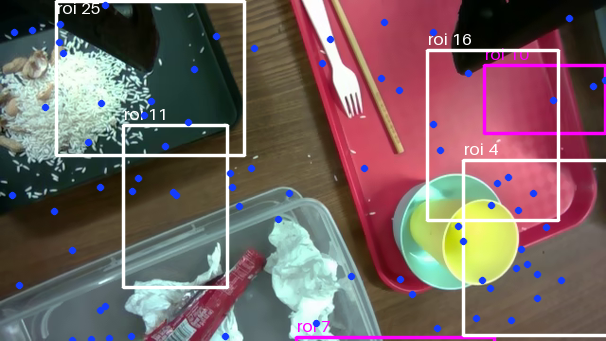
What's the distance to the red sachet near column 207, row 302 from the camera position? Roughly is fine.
0.29 metres
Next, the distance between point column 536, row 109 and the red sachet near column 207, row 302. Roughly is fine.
0.43 metres
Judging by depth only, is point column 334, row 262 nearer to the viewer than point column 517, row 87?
Yes
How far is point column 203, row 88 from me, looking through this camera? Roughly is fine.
0.31 metres
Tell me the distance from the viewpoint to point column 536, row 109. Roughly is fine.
0.37 metres
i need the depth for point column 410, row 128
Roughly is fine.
0.35 metres
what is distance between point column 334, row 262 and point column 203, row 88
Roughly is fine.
0.22 metres
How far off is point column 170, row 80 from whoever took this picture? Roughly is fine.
0.31 metres
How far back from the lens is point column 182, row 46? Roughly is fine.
0.31 metres
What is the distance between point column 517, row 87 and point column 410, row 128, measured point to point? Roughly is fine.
0.15 metres
